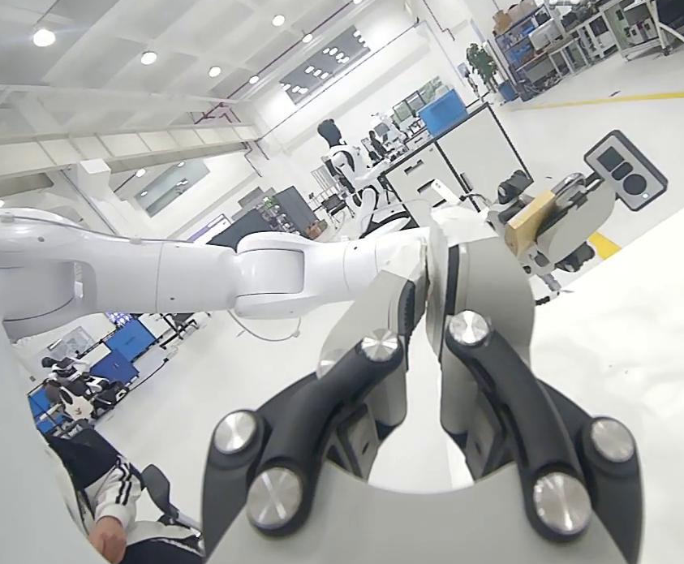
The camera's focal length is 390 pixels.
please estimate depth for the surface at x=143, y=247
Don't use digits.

fifty-two centimetres

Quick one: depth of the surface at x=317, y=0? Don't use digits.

five hundred fifty centimetres

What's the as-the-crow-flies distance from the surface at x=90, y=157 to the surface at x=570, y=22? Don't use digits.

six hundred fifty-nine centimetres

